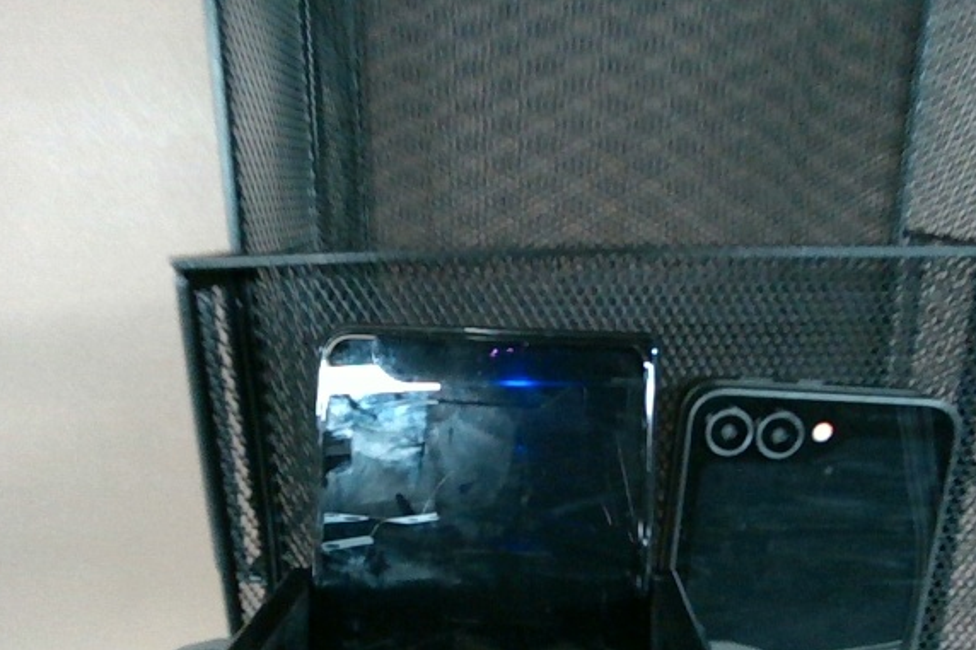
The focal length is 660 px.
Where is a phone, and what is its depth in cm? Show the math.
Location: (809, 488)
Edges: (675, 523), (934, 542)
Span in the image = sqrt((934 - 675)^2 + (542 - 523)^2) = 260 px
Physical span ≈ 6.9 cm
Distance = focal length * physical span / span in the image = 660 * 6.9 / 260 = 17.5 cm
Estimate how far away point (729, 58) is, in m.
0.277
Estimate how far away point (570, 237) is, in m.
0.293
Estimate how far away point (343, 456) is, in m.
0.141
